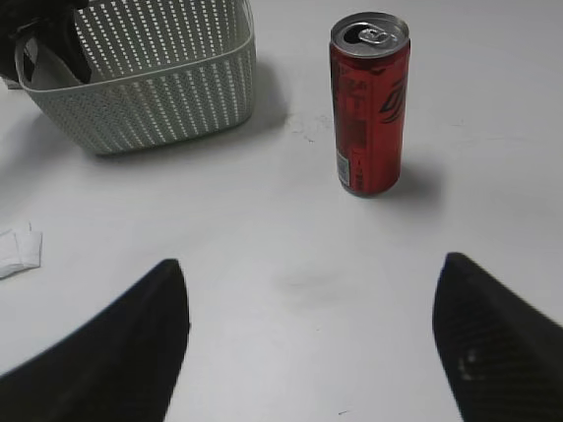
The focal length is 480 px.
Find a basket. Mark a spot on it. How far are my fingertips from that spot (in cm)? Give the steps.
Where the fingertips would meet: pixel (312, 294), depth ~ 12.1 cm
Basket: pixel (169, 49), depth ~ 53.2 cm
Forward = object depth - fingertip depth = 53.2 - 12.1 = 41.1 cm
Right of the fingertips ~ -16.0 cm
Down from the fingertips ~ -18.3 cm
Straight-line distance = sqrt(forward**2 + right**2 + down**2) = sqrt(41.1**2 + (-16.0)**2 + (-18.3)**2) = 47.8 cm
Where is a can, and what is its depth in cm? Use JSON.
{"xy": [370, 43], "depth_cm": 30.6}
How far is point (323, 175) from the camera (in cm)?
42.4
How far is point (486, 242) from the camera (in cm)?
36.3
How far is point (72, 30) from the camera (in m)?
0.43
